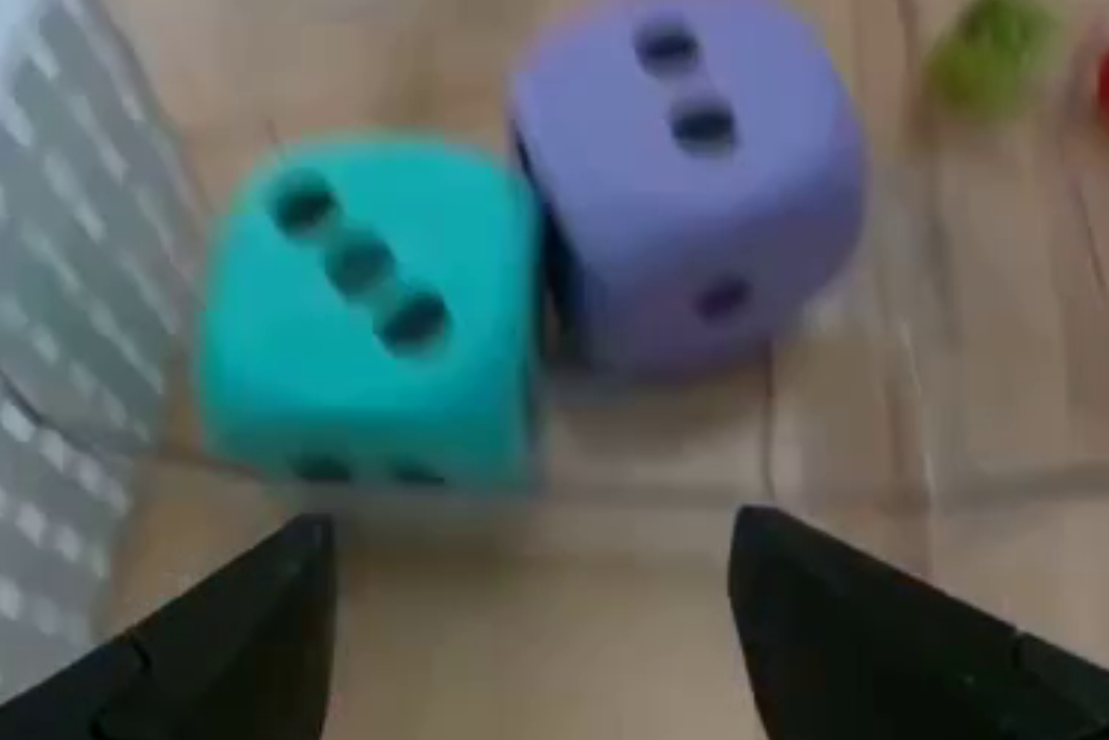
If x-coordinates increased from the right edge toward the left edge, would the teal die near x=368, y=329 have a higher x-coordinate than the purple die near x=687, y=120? yes
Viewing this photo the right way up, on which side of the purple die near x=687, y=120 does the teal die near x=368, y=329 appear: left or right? left
